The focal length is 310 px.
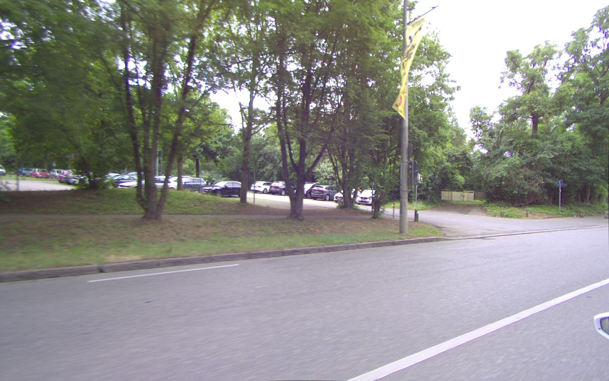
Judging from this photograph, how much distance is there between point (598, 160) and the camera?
27138 millimetres

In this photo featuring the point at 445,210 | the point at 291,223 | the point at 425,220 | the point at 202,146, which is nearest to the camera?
the point at 291,223

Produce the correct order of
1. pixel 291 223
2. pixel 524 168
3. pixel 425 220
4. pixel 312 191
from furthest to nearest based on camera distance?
1. pixel 312 191
2. pixel 524 168
3. pixel 425 220
4. pixel 291 223

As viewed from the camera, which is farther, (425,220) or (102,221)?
(425,220)

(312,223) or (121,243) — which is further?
(312,223)

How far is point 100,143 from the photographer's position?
1664 cm

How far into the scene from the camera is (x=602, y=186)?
3499 cm

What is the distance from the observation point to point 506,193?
26626mm

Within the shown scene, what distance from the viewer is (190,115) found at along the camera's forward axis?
10.7m

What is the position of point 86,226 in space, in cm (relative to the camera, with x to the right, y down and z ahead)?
(-647, 94, 917)

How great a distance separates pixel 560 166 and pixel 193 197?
29.2 m

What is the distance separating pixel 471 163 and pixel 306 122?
22.1 metres

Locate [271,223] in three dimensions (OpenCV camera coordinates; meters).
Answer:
(-1.37, 1.13, 12.03)

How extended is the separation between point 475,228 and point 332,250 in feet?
31.2

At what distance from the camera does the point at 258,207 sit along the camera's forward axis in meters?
19.0

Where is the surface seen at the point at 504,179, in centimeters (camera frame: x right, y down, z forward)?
(1652, -104, 2616)

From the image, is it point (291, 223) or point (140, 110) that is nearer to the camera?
point (140, 110)

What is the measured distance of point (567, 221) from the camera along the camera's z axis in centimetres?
1935

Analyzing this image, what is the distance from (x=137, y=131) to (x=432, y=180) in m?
25.7

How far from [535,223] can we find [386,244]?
44.1ft

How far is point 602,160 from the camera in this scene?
29.8 m

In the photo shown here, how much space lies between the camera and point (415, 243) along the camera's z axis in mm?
10221

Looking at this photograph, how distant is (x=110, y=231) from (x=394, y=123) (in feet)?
39.5
